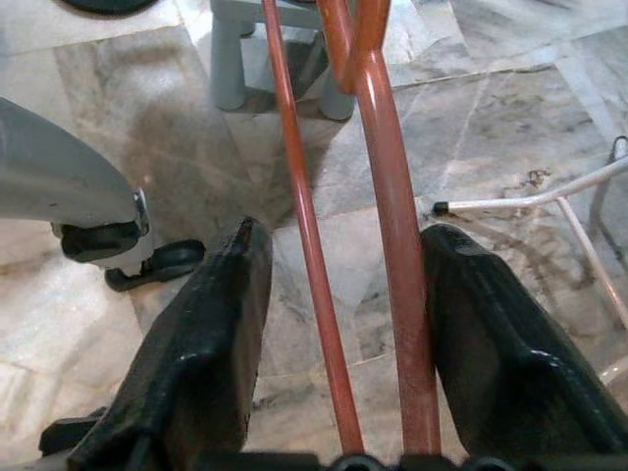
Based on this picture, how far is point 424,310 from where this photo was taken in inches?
3.14

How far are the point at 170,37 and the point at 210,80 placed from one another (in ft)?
0.502

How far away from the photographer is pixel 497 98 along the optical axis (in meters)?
0.977

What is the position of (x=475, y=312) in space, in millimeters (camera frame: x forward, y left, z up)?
(66, -27, -14)

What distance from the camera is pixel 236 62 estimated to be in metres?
0.798

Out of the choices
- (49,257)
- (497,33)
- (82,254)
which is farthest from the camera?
(497,33)

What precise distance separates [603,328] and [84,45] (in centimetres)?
130.9

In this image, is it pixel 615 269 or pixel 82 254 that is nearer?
pixel 82 254

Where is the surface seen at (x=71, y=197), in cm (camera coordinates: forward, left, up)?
(36.8, 22.5, 3.1)

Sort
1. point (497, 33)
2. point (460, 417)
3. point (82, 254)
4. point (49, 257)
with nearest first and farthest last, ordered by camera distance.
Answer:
point (460, 417)
point (82, 254)
point (49, 257)
point (497, 33)

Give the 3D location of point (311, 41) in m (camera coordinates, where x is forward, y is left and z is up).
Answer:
(0.956, 0.004, 0.456)

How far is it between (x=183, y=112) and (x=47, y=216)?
0.563 meters

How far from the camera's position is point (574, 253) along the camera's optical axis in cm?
88.4

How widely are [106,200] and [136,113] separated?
533mm

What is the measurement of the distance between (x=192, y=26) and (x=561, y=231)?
0.987 m

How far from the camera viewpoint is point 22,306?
741 millimetres

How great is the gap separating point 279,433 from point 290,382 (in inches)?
3.47

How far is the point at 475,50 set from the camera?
101.1cm

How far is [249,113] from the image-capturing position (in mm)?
889

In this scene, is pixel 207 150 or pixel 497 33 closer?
pixel 207 150

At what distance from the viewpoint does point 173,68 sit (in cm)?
91.0

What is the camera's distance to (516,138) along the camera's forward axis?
0.951 m

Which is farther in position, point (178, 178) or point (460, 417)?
point (178, 178)
